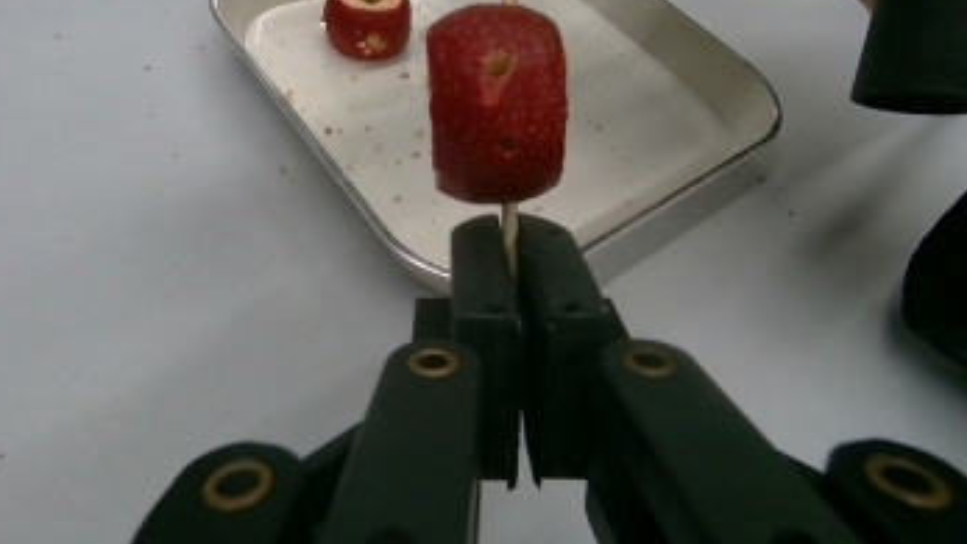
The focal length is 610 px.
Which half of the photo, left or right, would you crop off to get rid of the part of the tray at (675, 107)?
right

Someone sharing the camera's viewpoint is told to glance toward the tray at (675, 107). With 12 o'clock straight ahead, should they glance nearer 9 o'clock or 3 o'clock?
3 o'clock

